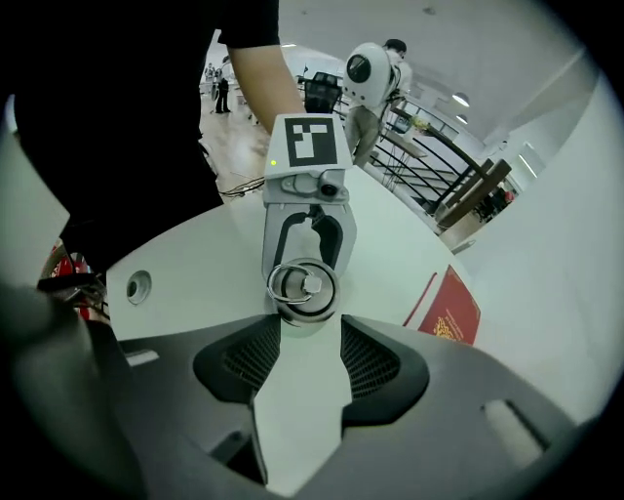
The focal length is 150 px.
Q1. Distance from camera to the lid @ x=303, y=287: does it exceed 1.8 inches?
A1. Yes

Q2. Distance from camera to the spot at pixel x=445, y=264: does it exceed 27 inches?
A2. No

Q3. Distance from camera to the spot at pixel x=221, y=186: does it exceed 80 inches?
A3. No

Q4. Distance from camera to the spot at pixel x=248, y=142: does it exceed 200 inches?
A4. No

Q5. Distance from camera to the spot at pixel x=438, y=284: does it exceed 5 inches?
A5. Yes

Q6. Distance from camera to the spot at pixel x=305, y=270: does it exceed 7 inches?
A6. No

